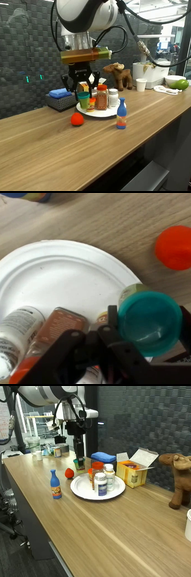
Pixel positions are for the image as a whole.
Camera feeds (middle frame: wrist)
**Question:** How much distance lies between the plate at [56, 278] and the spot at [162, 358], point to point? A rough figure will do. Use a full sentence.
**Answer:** The 3D distance between the plate at [56, 278] and the spot at [162, 358] comes to 0.18 m.

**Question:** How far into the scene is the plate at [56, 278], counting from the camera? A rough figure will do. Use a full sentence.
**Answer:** The camera is separated from the plate at [56, 278] by 0.25 m.

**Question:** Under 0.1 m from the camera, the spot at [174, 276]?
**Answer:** nope

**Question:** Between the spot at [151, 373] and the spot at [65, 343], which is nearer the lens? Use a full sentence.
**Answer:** Looking at the spot at [65, 343] and the spot at [151, 373], what sits nearer the lens is the spot at [151, 373].

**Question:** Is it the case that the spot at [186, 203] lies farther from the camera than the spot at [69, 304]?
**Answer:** nope

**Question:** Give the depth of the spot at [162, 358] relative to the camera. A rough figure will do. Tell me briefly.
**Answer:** The depth of the spot at [162, 358] is 0.27 m.

